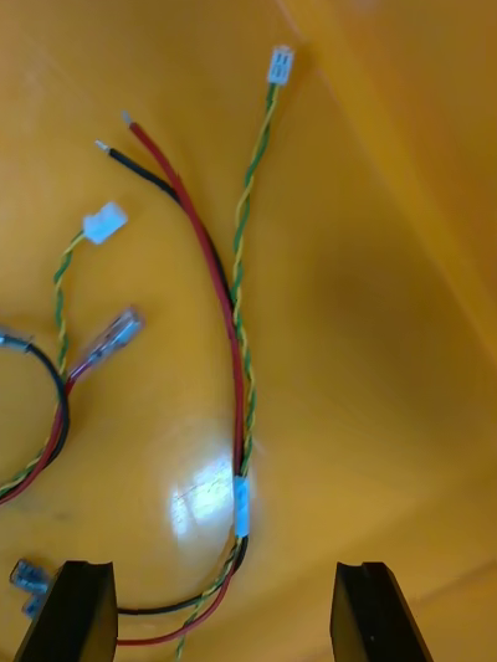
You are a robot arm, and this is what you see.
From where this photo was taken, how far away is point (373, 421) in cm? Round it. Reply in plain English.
14 cm, roughly.
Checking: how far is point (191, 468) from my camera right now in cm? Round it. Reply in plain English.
It's about 14 cm away.
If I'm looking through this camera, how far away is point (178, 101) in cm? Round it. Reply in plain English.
Estimated at 10 cm.
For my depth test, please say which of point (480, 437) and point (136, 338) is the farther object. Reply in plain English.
Probably point (480, 437).
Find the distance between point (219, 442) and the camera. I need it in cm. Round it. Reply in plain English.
Around 14 cm.
